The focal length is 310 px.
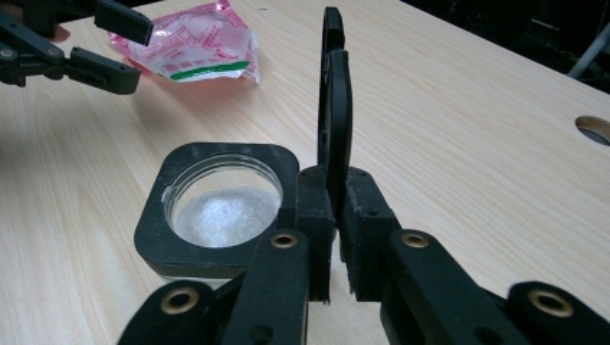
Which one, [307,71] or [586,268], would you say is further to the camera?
[307,71]

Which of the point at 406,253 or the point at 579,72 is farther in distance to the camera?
the point at 579,72

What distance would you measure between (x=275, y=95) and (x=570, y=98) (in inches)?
13.48

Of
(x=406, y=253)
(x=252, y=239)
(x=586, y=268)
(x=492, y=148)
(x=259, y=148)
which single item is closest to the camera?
(x=406, y=253)

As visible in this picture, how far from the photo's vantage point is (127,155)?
0.276 meters

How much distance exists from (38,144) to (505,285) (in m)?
0.400

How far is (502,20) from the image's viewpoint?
4.775 feet

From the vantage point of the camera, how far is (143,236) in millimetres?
137

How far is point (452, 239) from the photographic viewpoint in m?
0.236

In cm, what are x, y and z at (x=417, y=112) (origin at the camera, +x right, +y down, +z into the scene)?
(12.1, -6.4, 33.1)

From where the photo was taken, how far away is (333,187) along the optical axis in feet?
0.299

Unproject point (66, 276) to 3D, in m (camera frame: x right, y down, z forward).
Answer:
(-0.158, 0.069, 0.206)

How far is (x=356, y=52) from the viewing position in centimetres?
40.4

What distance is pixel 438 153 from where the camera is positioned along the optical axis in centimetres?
29.4

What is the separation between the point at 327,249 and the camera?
0.258ft

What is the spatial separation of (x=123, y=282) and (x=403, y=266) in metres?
0.206

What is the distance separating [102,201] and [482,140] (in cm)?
34.7
